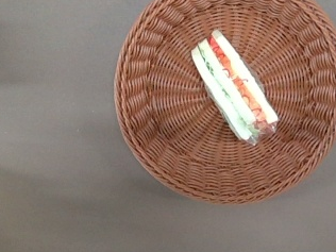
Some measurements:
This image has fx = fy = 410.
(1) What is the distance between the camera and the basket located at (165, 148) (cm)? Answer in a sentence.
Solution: From the lens, the basket located at (165, 148) is about 57.3 centimeters away.
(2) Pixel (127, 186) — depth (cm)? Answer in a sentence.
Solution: Pixel (127, 186) is at a depth of 61.3 centimeters.
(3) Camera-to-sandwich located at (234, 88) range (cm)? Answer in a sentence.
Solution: Seen from the camera, the sandwich located at (234, 88) lies at a depth of 47.1 centimeters.
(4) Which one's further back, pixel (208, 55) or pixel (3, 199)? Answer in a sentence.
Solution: For pixel (208, 55) versus pixel (3, 199), the deeper object is pixel (3, 199).
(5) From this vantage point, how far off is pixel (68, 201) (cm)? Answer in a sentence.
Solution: The z-distance from the camera to pixel (68, 201) is 62.6 centimeters.
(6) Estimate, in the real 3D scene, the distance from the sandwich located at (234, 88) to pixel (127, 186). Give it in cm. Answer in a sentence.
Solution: distance from the sandwich located at (234, 88) to pixel (127, 186) is roughly 23.7 centimeters
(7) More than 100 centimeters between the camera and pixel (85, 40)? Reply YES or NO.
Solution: NO
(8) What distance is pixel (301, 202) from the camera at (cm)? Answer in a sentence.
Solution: The camera's distance to pixel (301, 202) comes out to 59.5 centimeters.
